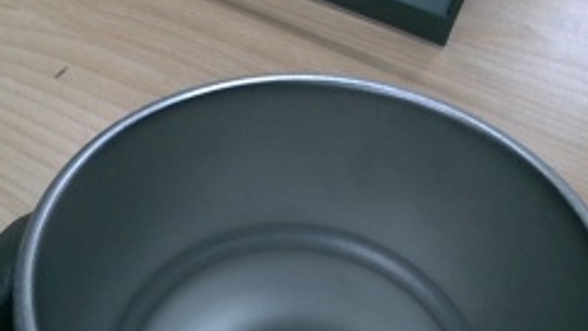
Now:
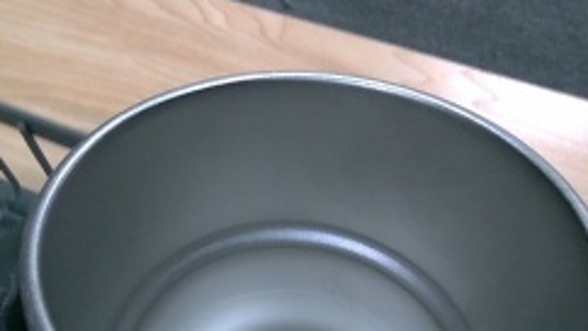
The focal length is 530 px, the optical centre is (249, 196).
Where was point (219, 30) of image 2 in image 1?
out of view
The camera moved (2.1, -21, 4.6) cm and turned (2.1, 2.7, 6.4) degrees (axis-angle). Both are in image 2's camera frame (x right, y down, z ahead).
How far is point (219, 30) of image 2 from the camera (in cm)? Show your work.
Same point in image 1: out of view, so can't triangulate
Estimated depth ≈ 32.6 cm
